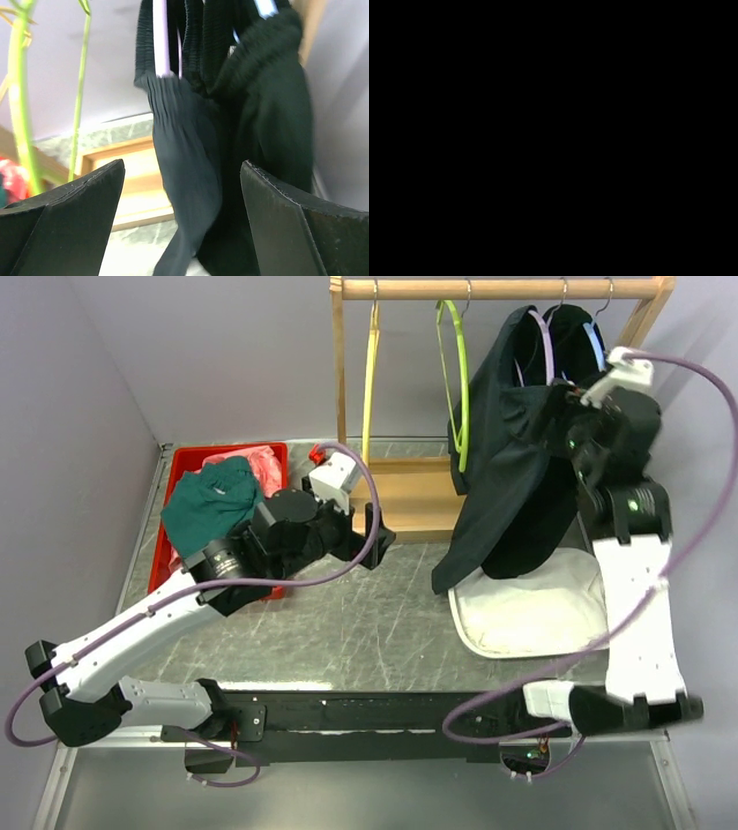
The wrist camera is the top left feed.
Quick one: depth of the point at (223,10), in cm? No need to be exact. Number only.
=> 29
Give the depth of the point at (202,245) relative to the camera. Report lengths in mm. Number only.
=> 456
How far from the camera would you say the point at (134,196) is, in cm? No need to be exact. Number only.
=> 63
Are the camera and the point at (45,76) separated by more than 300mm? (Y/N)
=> Y.
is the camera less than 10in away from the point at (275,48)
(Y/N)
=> Y.
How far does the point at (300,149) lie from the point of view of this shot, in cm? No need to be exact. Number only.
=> 17
